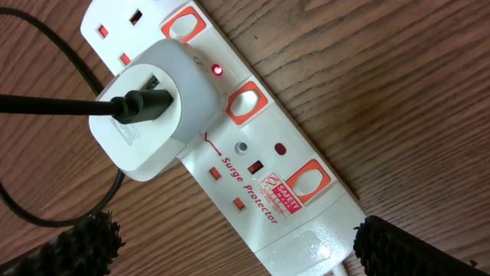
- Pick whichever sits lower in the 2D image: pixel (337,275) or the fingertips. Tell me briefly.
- In the 2D image, pixel (337,275) appears lower than the fingertips.
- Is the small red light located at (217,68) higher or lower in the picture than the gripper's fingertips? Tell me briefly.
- The small red light located at (217,68) is higher in the picture.
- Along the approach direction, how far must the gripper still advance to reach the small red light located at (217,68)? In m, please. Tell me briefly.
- Roughly 0.065 metres ahead of the tips.
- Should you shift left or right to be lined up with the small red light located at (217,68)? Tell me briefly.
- Left for the small red light located at (217,68).
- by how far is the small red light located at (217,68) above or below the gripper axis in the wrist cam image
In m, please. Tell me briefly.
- Just 0.049 metres up.
